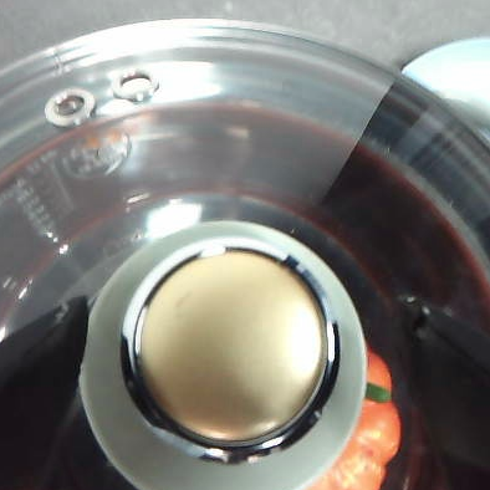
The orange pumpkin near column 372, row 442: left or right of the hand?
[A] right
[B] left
[A] right
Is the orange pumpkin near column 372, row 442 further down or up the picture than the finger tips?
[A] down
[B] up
[A] down
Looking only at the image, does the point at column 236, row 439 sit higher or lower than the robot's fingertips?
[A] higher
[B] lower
[B] lower
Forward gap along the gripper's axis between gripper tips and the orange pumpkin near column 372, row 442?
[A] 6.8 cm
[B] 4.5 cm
[B] 4.5 cm
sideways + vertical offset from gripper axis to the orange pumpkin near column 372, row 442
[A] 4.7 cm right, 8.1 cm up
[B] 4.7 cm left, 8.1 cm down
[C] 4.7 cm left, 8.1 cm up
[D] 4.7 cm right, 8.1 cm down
[D] 4.7 cm right, 8.1 cm down
